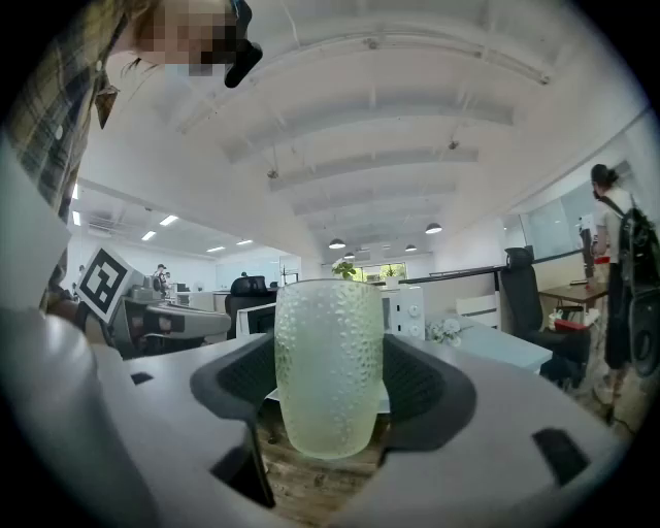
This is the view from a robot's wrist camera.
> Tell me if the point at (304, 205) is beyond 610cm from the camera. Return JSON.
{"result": false}
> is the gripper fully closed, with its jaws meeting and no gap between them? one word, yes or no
no
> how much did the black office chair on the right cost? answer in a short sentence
i can't tell what the chair cost from a photo.
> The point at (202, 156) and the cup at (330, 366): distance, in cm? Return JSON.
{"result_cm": 363}
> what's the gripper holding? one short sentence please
it's holding a pale green, see-through cup with a bumpy surface.
